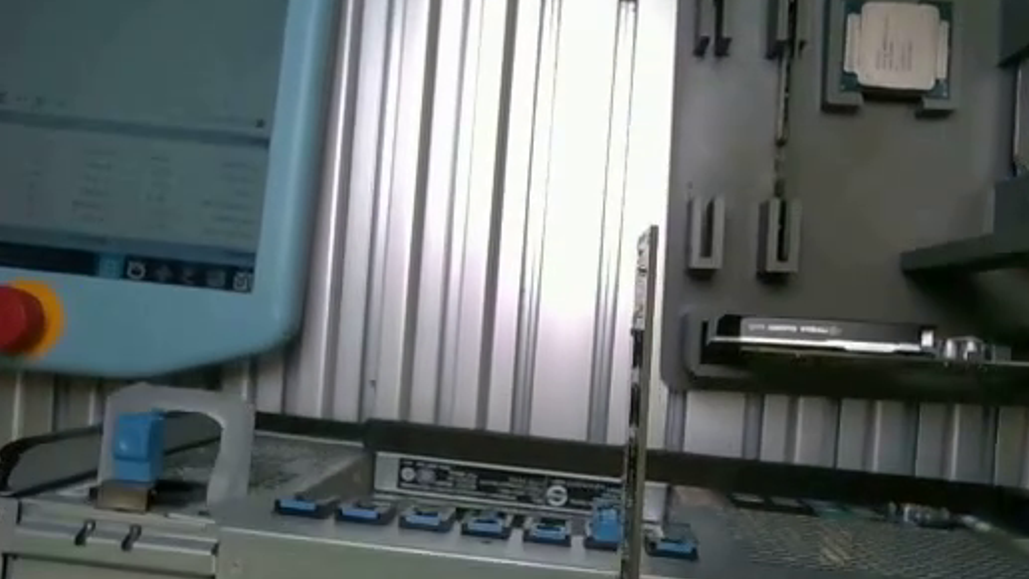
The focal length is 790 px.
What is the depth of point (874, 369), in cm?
35.5
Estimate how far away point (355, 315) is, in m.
0.40
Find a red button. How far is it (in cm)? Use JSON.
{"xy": [4, 321], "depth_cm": 34.7}
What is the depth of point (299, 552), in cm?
23.1
